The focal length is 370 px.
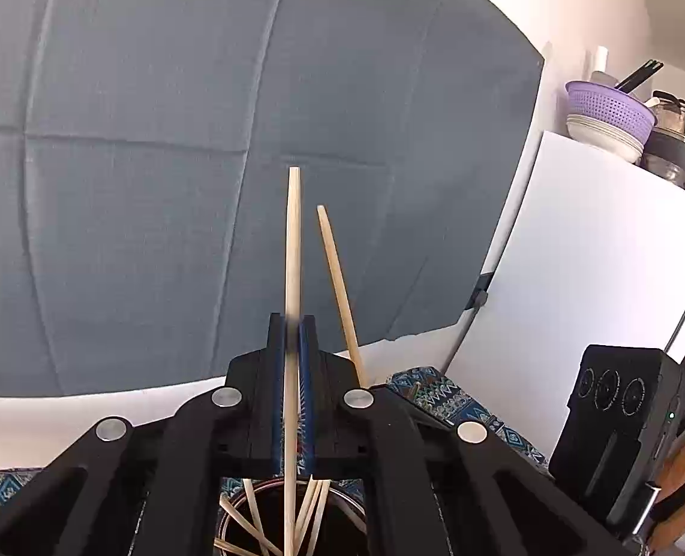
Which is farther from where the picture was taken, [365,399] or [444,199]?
[444,199]

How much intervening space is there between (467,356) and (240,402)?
912mm

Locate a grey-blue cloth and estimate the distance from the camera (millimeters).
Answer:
[109, 114], 230 millimeters

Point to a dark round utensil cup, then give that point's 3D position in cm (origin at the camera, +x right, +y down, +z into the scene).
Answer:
(352, 510), at (1.3, 15.9, 21.8)

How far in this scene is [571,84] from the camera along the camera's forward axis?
608 mm

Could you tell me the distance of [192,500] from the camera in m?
0.051

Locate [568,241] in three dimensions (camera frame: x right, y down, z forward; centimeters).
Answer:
(49.1, -6.2, 68.6)

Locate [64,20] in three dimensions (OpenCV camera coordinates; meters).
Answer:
(-0.203, -0.190, 0.166)

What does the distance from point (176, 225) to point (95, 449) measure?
0.296 m

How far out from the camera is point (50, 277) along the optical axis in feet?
0.857

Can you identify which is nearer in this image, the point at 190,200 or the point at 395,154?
the point at 190,200

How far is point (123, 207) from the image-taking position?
27.8cm

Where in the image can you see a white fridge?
(601, 263)

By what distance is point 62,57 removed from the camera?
7.14 inches

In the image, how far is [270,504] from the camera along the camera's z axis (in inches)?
8.28

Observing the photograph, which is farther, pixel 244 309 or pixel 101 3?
pixel 244 309

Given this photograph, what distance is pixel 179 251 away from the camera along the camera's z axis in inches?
13.19

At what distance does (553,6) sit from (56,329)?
99.3cm

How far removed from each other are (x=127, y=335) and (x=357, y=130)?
0.343 m

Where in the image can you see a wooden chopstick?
(293, 252)

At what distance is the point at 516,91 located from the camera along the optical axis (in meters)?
0.558
